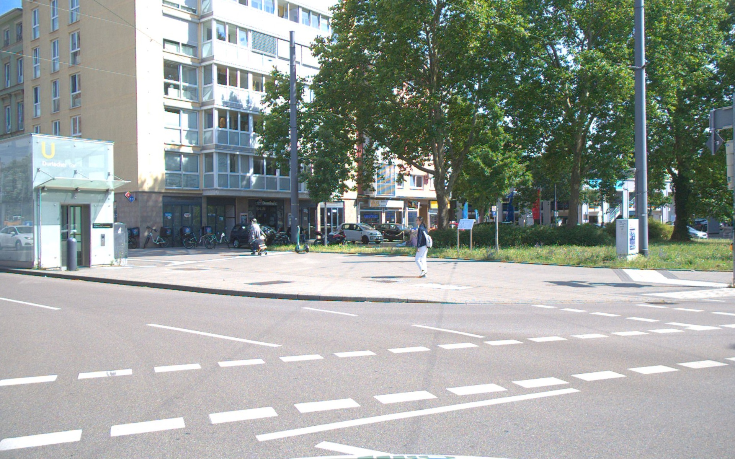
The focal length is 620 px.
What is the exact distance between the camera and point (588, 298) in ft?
42.5

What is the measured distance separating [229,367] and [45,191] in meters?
16.9

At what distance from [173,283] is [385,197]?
41.2 metres

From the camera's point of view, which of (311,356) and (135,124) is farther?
(135,124)

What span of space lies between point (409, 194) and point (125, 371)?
52975mm

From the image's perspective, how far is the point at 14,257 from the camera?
2108 cm

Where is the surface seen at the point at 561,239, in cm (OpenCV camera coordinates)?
(1089, 76, 3573)

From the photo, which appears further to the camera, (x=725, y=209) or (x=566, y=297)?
(x=725, y=209)

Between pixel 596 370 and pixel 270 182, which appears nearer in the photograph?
pixel 596 370

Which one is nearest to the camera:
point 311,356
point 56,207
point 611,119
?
point 311,356

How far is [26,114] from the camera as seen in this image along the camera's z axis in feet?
152

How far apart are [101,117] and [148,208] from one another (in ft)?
23.0

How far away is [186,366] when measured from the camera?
6.53 metres

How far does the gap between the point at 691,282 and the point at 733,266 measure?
4.23m

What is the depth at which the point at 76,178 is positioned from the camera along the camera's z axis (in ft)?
69.6

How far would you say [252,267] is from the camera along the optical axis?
2115 cm

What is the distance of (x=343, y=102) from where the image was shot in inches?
1373

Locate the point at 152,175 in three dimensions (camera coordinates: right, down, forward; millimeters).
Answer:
(-13417, -2917, 37625)

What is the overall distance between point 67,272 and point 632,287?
52.6 feet

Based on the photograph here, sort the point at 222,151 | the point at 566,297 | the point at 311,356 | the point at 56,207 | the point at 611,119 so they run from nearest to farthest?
the point at 311,356 → the point at 566,297 → the point at 56,207 → the point at 611,119 → the point at 222,151

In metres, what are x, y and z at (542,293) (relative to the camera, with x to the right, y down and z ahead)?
(3.77, 1.43, 13.81)

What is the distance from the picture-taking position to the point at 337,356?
6964mm

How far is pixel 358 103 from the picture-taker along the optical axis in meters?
38.1
